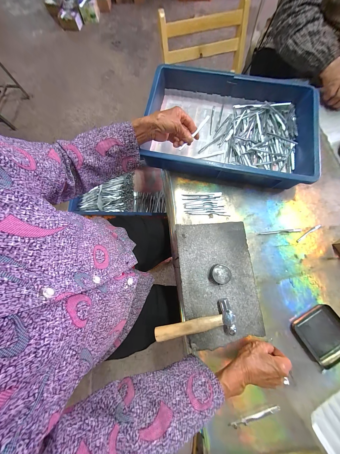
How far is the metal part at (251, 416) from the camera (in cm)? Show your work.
Edges: (231, 426), (280, 407)
True size ≈ 10.7 cm
Size in the image = sqrt((280 - 231)^2 + (426 - 407)^2) = 53 px
Focal length ≈ 150 px
Distance from the camera = focal length * true size / size in the image = 150 * 10.7 / 53 = 30.3 cm
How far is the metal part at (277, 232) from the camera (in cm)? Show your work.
Edges: (258, 233), (302, 230)
True size ≈ 11.3 cm
Size in the image = sqrt((302 - 258)^2 + (233 - 230)^2) = 44 px
Distance from the camera = focal length * true size / size in the image = 150 * 11.3 / 44 = 38.5 cm
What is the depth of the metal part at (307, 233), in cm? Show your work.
Edges: (296, 241), (320, 224)
True size ≈ 7.6 cm
Size in the image = sqrt((320 - 296)^2 + (241 - 224)^2) = 29 px
Distance from the camera = focal length * true size / size in the image = 150 * 7.6 / 29 = 39.3 cm
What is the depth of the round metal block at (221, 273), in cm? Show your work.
Edges: (209, 274), (231, 274)
True size ≈ 4.6 cm
Size in the image = 231 - 209 = 22 px
Distance from the camera = focal length * true size / size in the image = 150 * 4.6 / 22 = 31.4 cm
